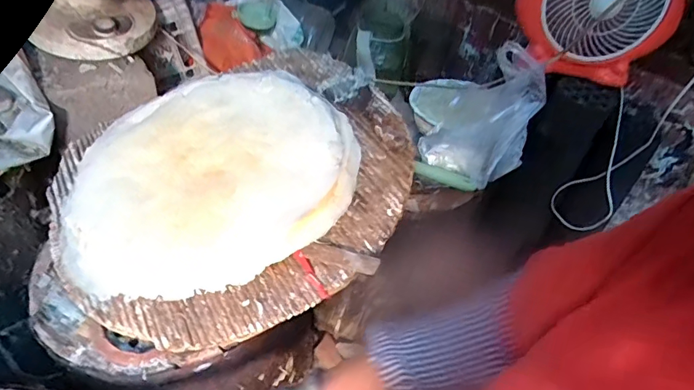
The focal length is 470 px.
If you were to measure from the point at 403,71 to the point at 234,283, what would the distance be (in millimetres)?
537

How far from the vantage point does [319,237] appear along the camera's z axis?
1.922 ft

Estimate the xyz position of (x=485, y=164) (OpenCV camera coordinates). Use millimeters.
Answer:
(209, -46, 703)

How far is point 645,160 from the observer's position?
3.167 feet

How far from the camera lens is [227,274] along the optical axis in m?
0.560

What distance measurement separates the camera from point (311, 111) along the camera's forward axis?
673mm

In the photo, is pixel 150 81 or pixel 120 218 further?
pixel 150 81

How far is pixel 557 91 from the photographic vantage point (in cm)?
80.7

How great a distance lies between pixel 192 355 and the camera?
20.52 inches

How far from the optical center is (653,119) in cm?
94.7

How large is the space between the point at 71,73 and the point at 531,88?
2.480 feet

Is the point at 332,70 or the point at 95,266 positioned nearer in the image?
the point at 95,266

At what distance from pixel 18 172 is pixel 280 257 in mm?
520

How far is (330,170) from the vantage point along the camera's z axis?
611 millimetres

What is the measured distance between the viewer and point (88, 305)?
558mm

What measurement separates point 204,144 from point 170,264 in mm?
187

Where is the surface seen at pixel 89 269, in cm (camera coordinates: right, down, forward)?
(-31.7, 9.2, 57.4)

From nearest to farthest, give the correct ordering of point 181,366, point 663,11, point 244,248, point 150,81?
1. point 181,366
2. point 244,248
3. point 663,11
4. point 150,81

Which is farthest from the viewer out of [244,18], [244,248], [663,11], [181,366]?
[244,18]

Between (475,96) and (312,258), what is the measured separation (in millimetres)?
358

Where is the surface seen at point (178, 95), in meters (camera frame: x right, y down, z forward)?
(-0.270, -0.160, 0.748)

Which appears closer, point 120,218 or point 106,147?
point 120,218

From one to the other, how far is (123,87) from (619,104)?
2.937 ft
